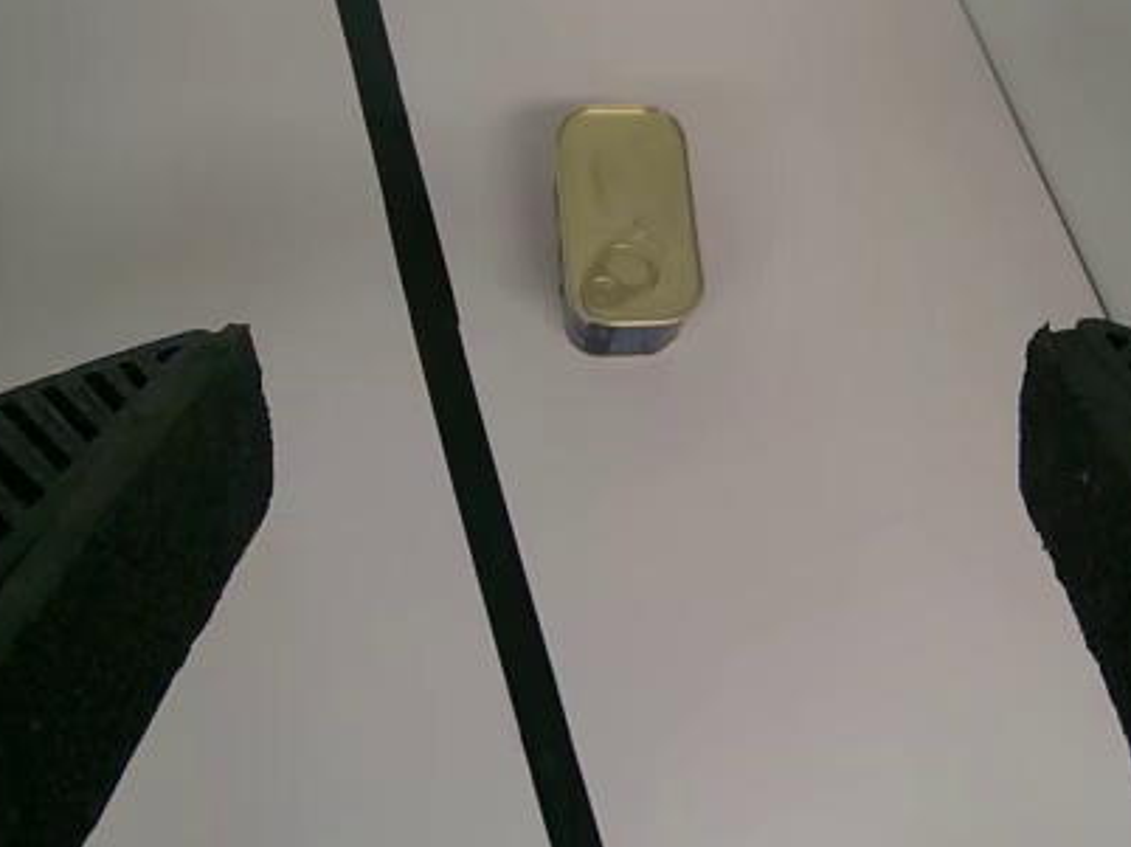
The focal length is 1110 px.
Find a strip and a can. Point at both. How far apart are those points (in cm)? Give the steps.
Strip: at (513, 620), depth ≈ 43.0 cm
Can: at (631, 277), depth ≈ 45.0 cm
Offset across the image ≈ 14.1 cm
Depth offset = 45.0 − 43.0 = 2.0 cm
Distance = √(offset across the image² + depth offset²) = √(14.1² + 2.0²) = 14.2 cm
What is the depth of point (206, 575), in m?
0.10
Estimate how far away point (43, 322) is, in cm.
43.7
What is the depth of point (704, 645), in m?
0.44
